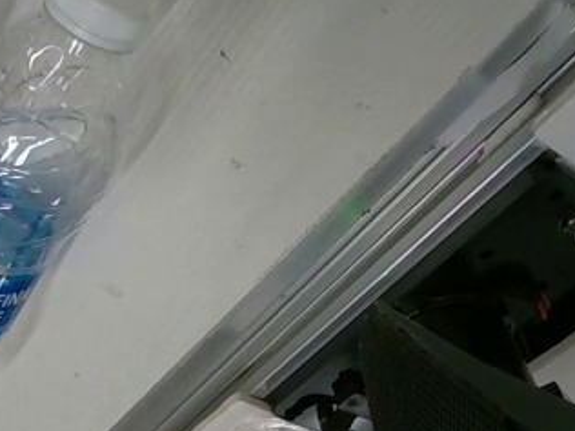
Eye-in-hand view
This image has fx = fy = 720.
Question: What's the distance from my viewpoint to point 359,404 (cm)? Tell me briefly.
Answer: Estimated at 41.8 centimetres.

Question: Please tell me the depth of point 26,250 as seen from the camera. Answer in cm. Tell me briefly.
Answer: I'd estimate 25.6 centimetres.

Question: From this vantage point, how far off is point 55,4 (cm)? Tell me briefly.
Answer: About 21.0 centimetres.

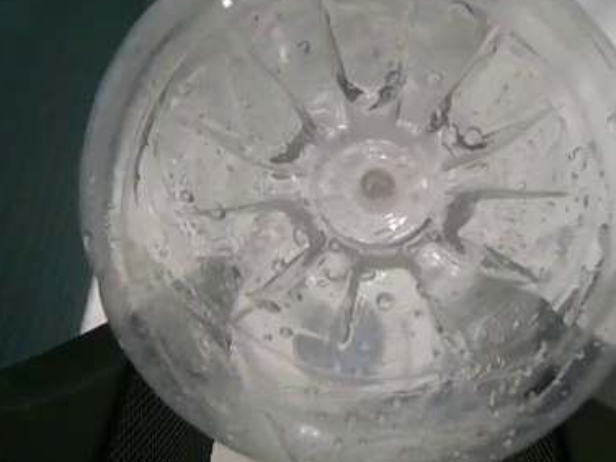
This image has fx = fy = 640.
Question: What's the distance from my viewpoint to point 468,286 (cm)? Tell me briefly.
Answer: Estimated at 9.5 centimetres.

Question: Please tell me the depth of point 389,185 as seen from the camera. Answer in cm. Tell me briefly.
Answer: I'd estimate 9.6 centimetres.

Question: From this vantage point, how far off is point 231,136 (cm)? Tell me briefly.
Answer: About 9.9 centimetres.

